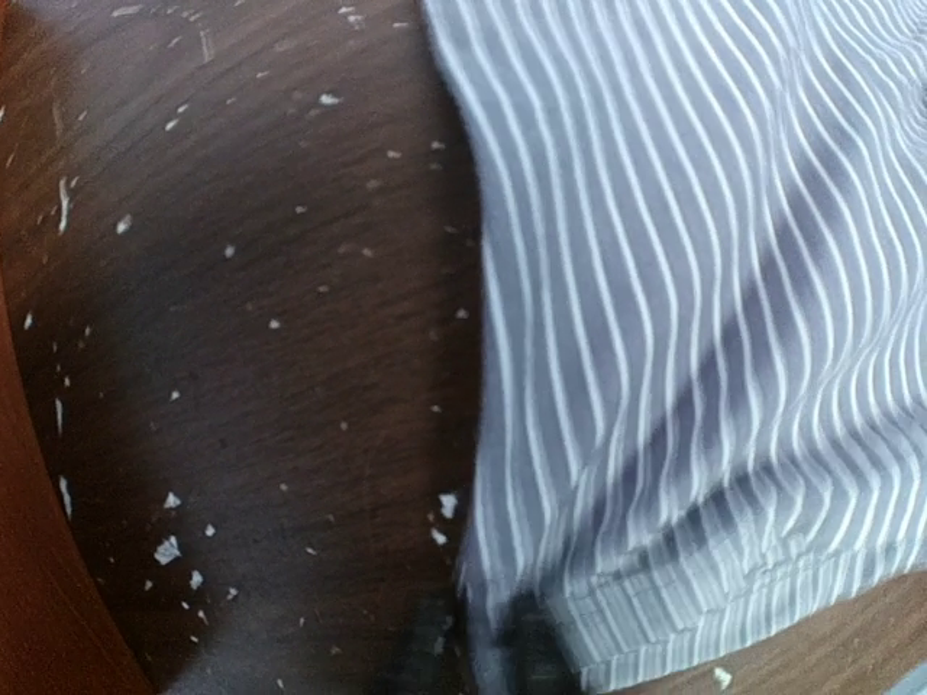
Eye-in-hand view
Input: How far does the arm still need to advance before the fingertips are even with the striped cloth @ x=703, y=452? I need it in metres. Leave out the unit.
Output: 0.013
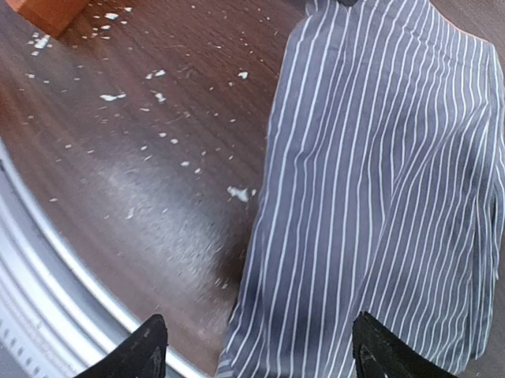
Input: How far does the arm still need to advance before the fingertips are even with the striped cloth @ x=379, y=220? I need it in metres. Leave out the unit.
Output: 0.057
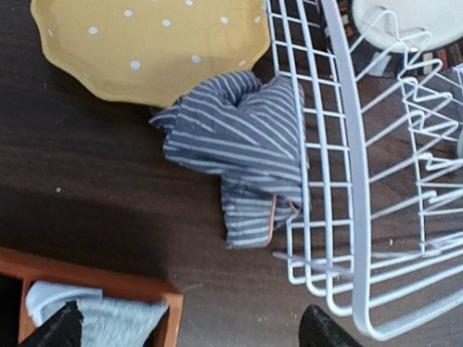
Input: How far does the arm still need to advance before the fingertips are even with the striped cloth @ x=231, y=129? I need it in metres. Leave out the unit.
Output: 0.104
